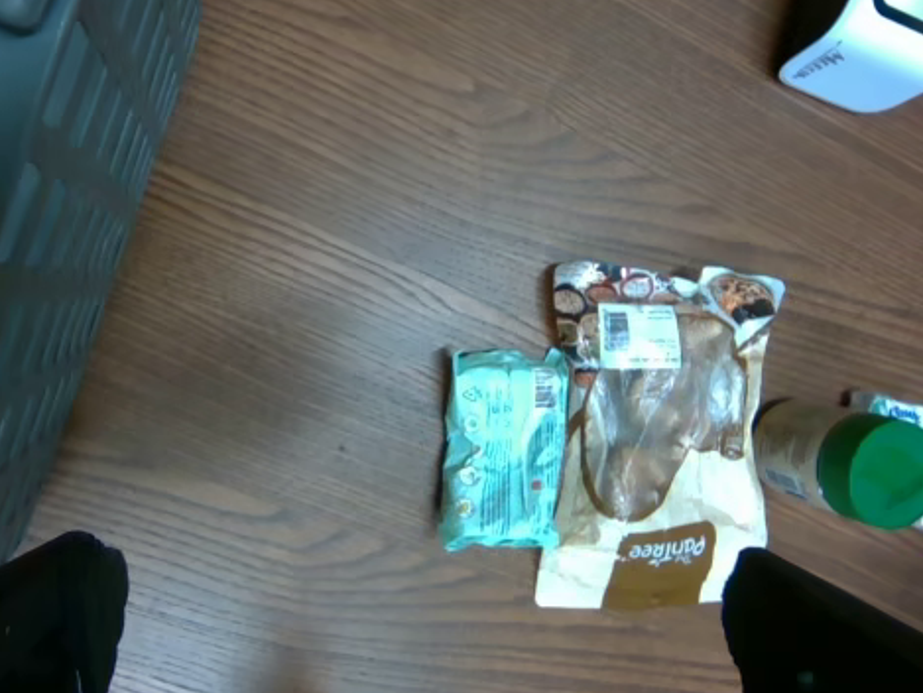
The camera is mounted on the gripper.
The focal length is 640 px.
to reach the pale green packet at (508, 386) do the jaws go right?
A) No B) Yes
B) Yes
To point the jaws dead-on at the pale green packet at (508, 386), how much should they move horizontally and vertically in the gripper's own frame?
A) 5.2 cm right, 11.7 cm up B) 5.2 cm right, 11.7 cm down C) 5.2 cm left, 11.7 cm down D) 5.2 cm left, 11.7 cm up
B) 5.2 cm right, 11.7 cm down
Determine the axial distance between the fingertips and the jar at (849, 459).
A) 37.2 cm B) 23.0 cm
B) 23.0 cm
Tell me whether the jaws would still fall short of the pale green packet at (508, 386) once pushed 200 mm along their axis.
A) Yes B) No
A) Yes
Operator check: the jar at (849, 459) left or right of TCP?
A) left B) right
B) right
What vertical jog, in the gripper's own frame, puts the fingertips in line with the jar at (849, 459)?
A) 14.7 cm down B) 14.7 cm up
A) 14.7 cm down
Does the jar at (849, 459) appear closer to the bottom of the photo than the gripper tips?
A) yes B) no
B) no
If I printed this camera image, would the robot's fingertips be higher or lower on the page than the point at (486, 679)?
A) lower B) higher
B) higher
